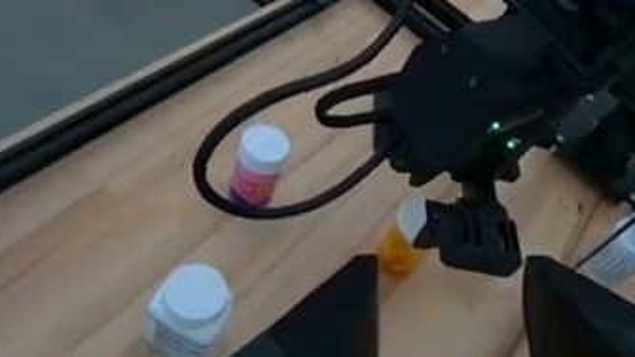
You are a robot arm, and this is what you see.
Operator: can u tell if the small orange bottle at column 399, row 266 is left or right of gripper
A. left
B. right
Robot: A
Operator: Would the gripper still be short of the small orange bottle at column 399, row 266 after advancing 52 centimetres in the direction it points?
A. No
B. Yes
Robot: A
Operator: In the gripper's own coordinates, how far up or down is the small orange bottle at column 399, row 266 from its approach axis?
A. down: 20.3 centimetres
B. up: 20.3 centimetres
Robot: A
